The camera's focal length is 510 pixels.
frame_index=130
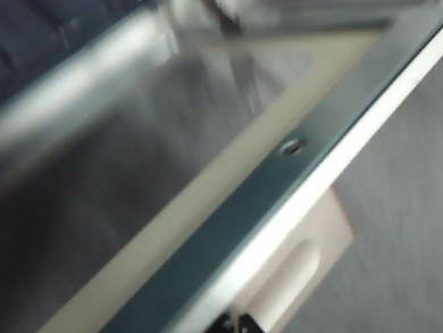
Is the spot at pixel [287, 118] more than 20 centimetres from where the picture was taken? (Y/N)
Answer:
N
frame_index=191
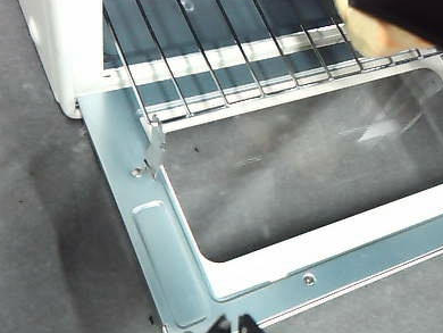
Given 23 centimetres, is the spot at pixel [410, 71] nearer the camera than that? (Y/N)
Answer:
N
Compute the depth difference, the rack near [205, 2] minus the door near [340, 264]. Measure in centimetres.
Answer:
approximately 10.1 centimetres
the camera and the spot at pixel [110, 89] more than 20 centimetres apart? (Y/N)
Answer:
Y
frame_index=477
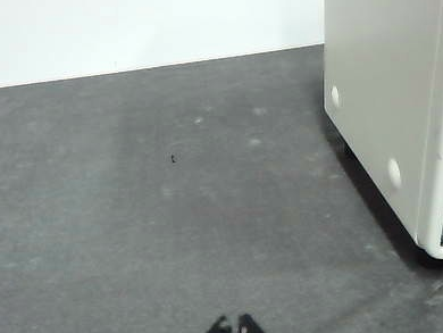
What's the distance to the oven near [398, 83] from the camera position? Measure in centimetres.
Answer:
approximately 27.5 centimetres
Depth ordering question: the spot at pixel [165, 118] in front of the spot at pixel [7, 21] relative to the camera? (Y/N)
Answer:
Y
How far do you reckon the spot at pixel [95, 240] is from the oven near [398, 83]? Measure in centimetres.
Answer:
approximately 22.8 centimetres
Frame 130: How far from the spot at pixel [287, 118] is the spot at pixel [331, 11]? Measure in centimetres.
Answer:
approximately 7.3 centimetres
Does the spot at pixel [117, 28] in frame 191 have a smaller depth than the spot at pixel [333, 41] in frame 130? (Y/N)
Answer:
N
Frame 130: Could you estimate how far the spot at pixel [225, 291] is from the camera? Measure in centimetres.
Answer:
approximately 10.9 centimetres
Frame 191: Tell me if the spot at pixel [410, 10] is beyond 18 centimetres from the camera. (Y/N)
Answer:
Y
